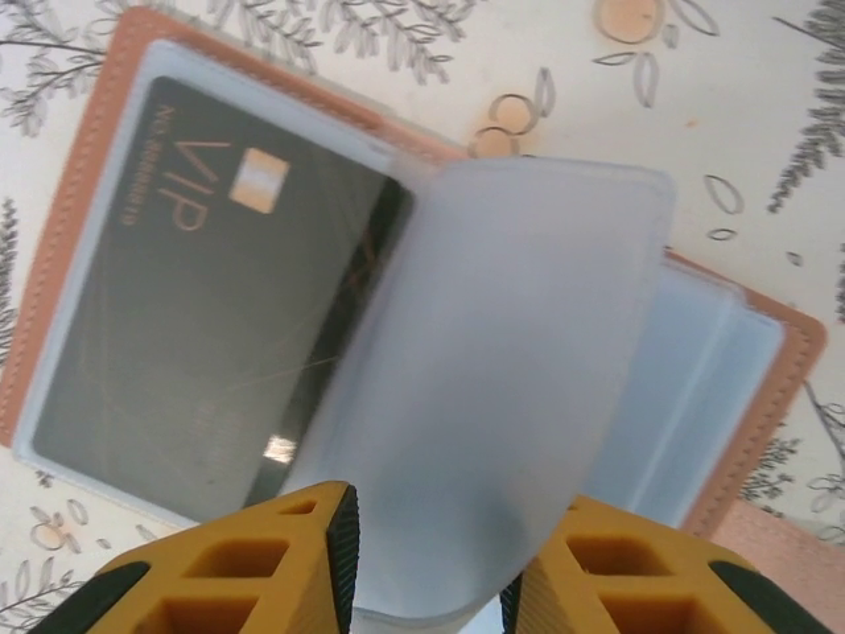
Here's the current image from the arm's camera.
> Up or down, going by the wrist camera, to point the end effector at the dark VIP credit card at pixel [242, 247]?
up
> Would lining up on the dark VIP credit card mean heading right? True or false?
false
> How far to go forward till I'm level with the dark VIP credit card? Give it in cm.
roughly 3.2 cm
